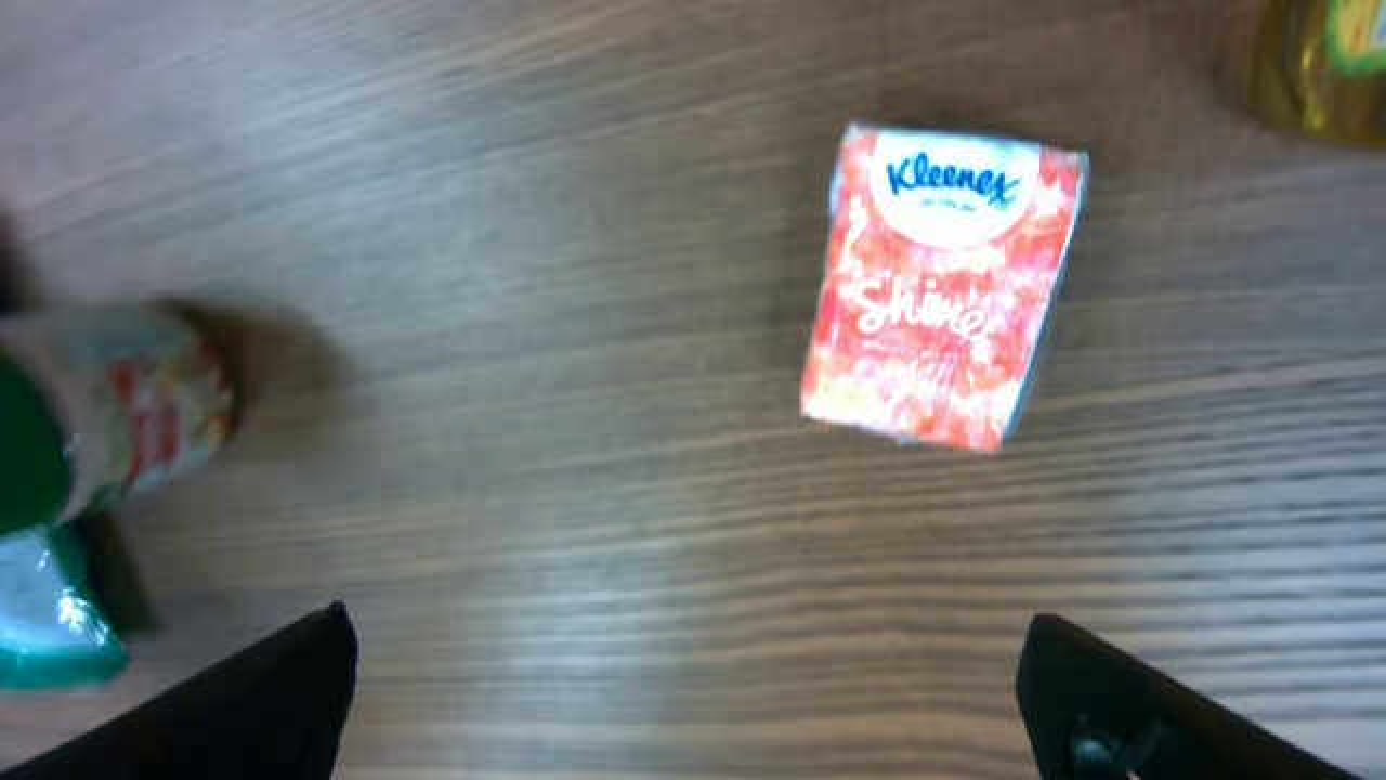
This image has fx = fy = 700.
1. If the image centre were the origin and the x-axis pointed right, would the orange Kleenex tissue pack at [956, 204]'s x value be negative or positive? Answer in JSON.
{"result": "positive"}
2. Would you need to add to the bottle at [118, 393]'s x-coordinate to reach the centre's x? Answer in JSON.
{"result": "yes"}
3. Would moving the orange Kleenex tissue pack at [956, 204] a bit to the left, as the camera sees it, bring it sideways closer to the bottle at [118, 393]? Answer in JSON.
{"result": "yes"}
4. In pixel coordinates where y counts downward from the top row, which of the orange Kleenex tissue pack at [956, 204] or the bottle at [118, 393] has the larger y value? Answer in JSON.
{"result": "the bottle"}
